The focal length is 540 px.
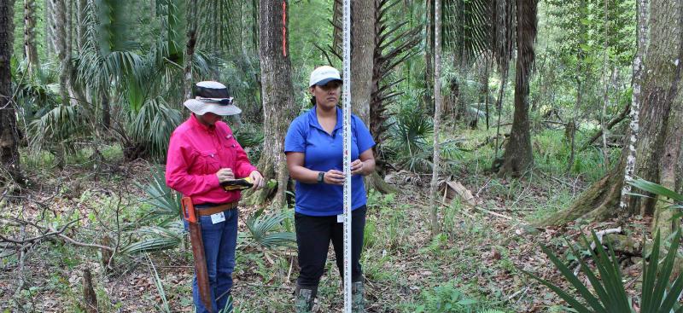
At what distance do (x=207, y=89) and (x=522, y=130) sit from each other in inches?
278

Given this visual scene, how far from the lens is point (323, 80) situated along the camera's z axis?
352 centimetres

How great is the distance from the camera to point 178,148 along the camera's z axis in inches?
133

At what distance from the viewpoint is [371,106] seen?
856cm

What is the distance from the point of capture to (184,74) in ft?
23.9

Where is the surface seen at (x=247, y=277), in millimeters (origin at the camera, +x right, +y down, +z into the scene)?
(-884, 1135, 5020)

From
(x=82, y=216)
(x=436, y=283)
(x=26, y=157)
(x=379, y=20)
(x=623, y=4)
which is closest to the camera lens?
(x=436, y=283)

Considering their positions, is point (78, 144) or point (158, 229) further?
point (78, 144)

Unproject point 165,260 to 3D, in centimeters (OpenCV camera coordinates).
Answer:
(-171, 101, 519)

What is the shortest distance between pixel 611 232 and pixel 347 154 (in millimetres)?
3259

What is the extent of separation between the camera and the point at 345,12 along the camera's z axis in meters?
2.81

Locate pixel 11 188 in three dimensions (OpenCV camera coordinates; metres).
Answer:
(-3.68, 0.35, 5.98)

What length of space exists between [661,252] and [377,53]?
5203 millimetres

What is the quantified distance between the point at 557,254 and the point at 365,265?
1836 mm

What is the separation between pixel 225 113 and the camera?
349cm

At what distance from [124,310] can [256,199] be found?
293 cm

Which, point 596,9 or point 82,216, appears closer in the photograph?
point 82,216

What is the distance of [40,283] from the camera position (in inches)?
184

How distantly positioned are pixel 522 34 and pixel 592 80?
4.55 metres

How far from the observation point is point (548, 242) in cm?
540

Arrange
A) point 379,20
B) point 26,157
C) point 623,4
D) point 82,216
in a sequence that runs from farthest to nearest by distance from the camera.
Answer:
point 623,4 → point 26,157 → point 379,20 → point 82,216

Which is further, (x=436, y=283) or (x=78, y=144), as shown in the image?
(x=78, y=144)

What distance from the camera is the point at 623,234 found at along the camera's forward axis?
4.91 metres
